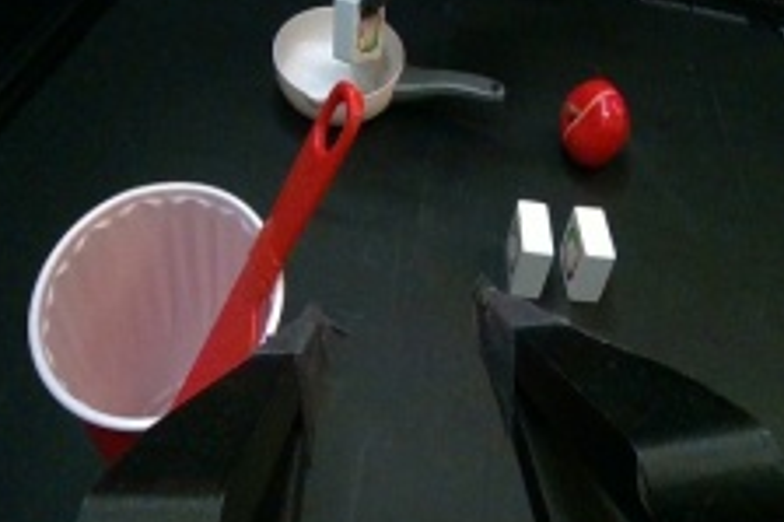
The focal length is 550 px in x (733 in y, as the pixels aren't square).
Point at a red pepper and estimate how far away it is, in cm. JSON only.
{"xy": [593, 120], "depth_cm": 45.6}
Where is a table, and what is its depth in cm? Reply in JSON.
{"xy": [733, 239], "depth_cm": 45.0}
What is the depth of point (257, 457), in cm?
8.1
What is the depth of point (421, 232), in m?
0.430
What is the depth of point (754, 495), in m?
0.063
